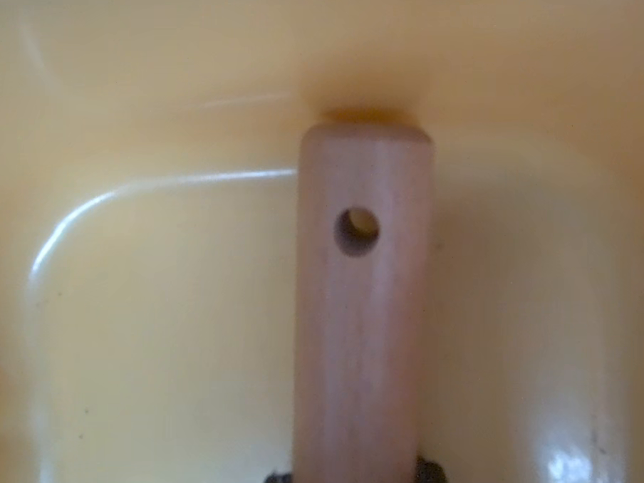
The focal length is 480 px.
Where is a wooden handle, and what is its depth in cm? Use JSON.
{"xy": [362, 163], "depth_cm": 7.3}
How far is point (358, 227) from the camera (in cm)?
7.8
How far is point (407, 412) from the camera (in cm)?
8.1
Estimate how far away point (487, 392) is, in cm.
10.0
